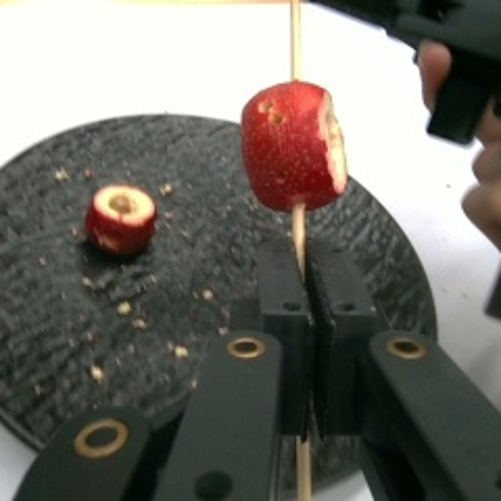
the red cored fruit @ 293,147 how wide 2.1 cm.
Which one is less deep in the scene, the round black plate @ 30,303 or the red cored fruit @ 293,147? The red cored fruit.
